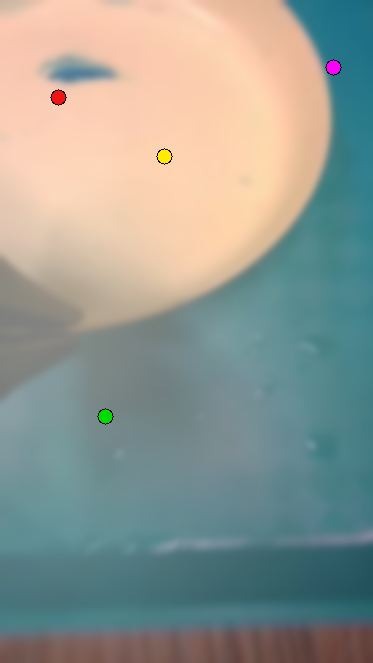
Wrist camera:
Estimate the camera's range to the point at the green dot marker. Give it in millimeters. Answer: 120
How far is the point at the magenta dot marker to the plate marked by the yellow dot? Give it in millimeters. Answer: 93
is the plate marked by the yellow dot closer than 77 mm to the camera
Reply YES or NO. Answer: NO
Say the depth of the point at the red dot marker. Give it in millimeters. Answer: 142
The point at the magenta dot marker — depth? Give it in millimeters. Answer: 153
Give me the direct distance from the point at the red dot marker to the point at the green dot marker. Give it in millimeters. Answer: 134
